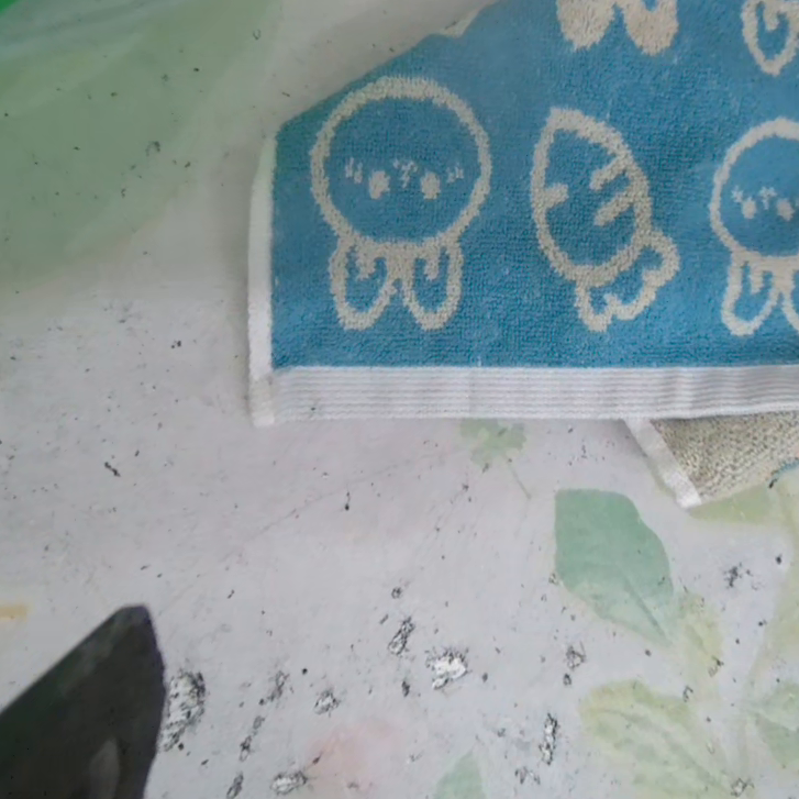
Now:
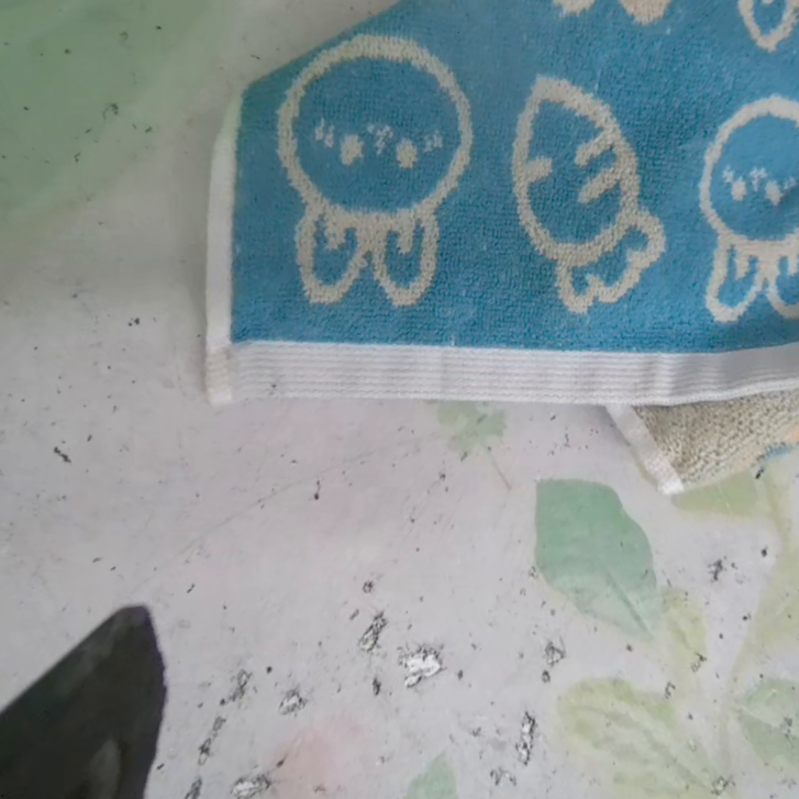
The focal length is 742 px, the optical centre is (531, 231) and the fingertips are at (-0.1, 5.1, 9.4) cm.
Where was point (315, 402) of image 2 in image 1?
[350, 422]
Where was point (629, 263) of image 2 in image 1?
[645, 282]
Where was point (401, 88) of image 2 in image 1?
[424, 125]
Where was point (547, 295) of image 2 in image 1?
[568, 315]
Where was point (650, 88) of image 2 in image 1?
[659, 115]
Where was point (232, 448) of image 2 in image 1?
[268, 462]
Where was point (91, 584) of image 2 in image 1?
[140, 590]
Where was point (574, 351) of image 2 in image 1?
[595, 368]
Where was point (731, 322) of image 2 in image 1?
[747, 336]
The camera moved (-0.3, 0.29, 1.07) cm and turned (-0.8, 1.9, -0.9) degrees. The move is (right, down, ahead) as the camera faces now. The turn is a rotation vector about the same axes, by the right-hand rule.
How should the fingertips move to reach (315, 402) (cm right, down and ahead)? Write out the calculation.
In image 1: (350, 422)
Lens distortion: small
Corrected for the turn = (350, 422) rotated by (0.8, -1.9, 0.9) degrees = (321, 410)
Disparity in y = 410 - 402 = 8 px, too small to triangulate
Estimated depth ≈ 20.0 cm
Right of the camera ≈ -5.8 cm
Down from the camera ≈ 4.3 cm
From the fingertips = (right, down, depth) - fingertips = (-5.8, 4.3, 20.0) - (-0.1, 5.1, 9.4) = (-5.7, -0.8, 10.6) cm
Between the fingers? no
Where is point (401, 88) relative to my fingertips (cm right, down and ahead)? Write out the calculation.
In image 1: (424, 125)
Lens distortion: small, but non-square pixels can throw off triangulation
Estimated depth ≈ 19.5 cm
Right of the camera ≈ -3.4 cm
Down from the camera ≈ -3.5 cm
From the fingertips = (right, down, depth) - fingertips = (-3.4, -3.5, 19.5) - (-0.1, 5.1, 9.4) = (-3.3, -8.6, 10.1) cm
Between the fingers? no
